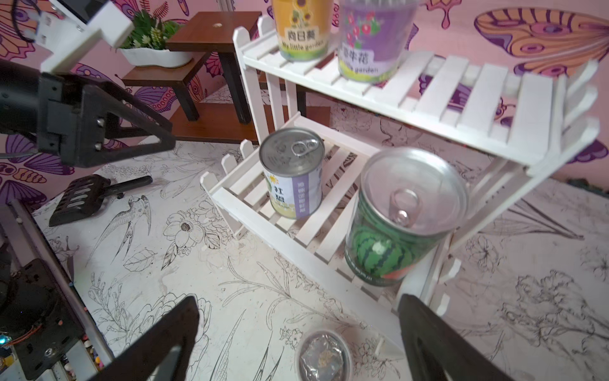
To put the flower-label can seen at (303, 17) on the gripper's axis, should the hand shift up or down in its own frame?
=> Move the gripper up.
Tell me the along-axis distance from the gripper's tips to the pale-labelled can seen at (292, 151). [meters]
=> Roughly 0.171 meters.
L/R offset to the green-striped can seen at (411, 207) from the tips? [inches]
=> I'd say 3.1 inches to the right.
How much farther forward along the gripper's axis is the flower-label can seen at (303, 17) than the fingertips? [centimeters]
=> That'd be 16.8 centimeters.
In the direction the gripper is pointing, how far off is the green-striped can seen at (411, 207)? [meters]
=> 0.068 meters ahead.
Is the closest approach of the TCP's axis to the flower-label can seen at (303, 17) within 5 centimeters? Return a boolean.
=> false
